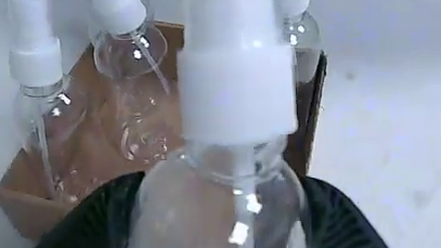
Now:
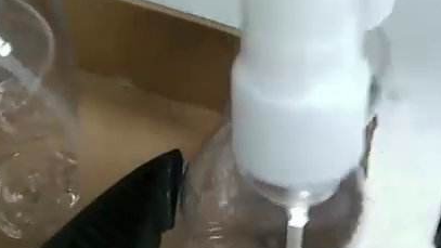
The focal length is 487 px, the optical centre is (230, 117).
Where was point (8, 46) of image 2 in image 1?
[147, 43]
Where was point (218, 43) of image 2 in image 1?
hidden
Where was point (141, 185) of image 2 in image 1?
on the gripper
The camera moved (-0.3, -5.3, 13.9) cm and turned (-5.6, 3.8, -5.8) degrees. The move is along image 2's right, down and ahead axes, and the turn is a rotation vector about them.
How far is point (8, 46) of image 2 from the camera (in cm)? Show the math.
In image 1: (147, 43)
Lens distortion: small
Corrected for the turn = (147, 43) rotated by (5.6, -3.8, 5.8) degrees = (122, -18)
Shift in x = 122 − 8 = 114 px
Pixels from centre = 122 − 230 = -108 px
Depth = (focal length × move right − pixels from centre × move ahead) / shift = (487 × (-0.3) − (-108) × 13.9) / 114 = (-146.1 − (-1501.2)) / 114 = 1355.1 / 114 = 11.9 cm
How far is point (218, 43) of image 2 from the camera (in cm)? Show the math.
In image 1: hidden, so can't triangulate
Estimated depth ≈ 18.9 cm
